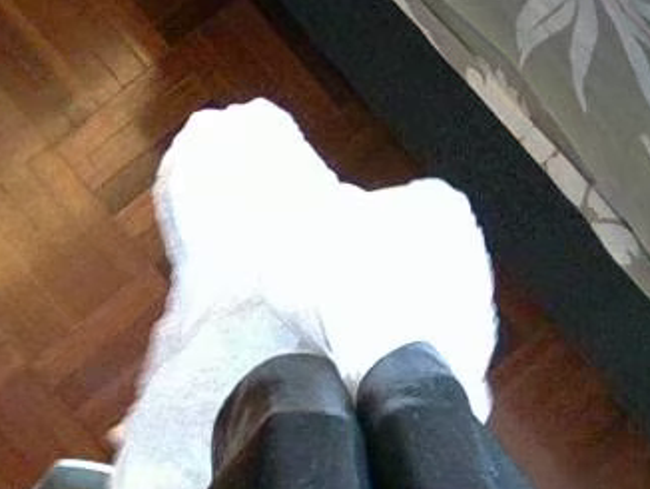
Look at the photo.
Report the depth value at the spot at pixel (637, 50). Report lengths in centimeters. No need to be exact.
38 cm.
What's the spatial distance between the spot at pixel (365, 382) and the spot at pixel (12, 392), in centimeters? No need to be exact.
Roughly 63 cm in a straight line.
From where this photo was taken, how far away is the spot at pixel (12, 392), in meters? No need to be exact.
That's 0.65 m.
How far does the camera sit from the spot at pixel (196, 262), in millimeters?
That's 127 mm.
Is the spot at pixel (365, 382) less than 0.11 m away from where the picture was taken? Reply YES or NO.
YES.
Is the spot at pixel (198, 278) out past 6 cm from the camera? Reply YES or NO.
YES.
